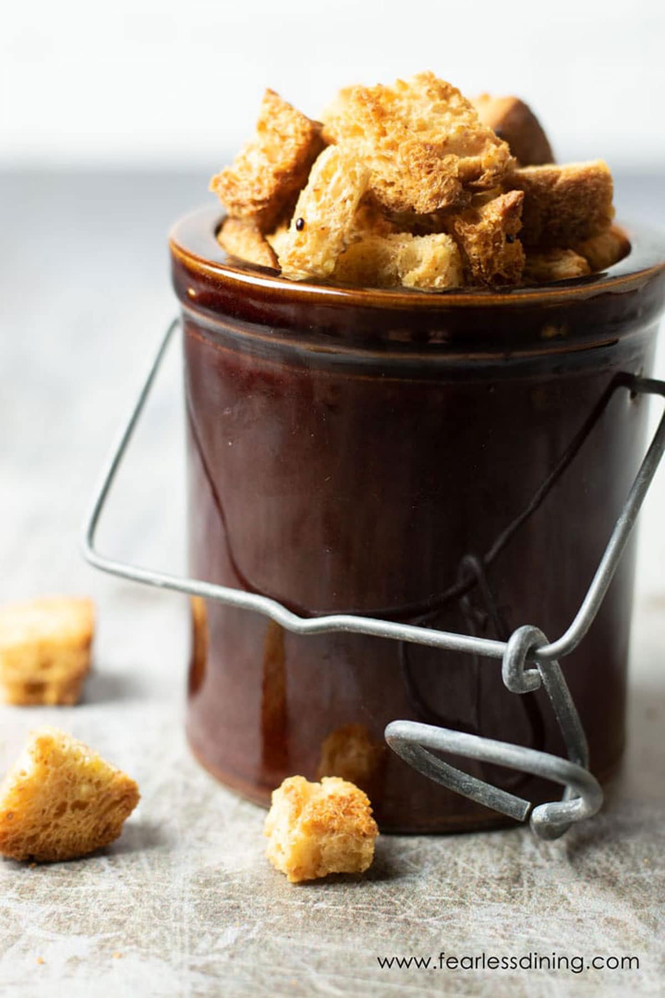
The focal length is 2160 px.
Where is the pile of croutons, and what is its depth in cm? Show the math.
Location: (414, 193)
Opposite edges: (213, 178), (611, 208)
Apparent size = √((611 - 213)² + (208 - 178)²) = 399 px
True size ≈ 8.5 cm
Depth = focal length × true size / apparent size = 2160 × 8.5 / 399 = 46.0 cm
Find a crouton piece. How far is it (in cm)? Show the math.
Location: (419, 143)
Opposite edges: (331, 107), (501, 179)
Apparent size = √((501 - 331)² + (179 - 107)²) = 185 px
True size ≈ 3.9 cm
Depth = focal length × true size / apparent size = 2160 × 3.9 / 185 = 45.5 cm
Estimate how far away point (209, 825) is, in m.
0.49
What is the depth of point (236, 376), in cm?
47.0
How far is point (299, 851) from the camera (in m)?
0.46
